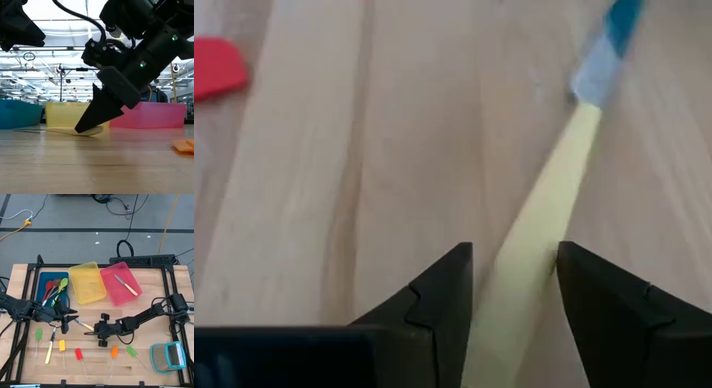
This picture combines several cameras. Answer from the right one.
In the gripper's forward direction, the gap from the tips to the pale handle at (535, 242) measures 1.0 centimetres.
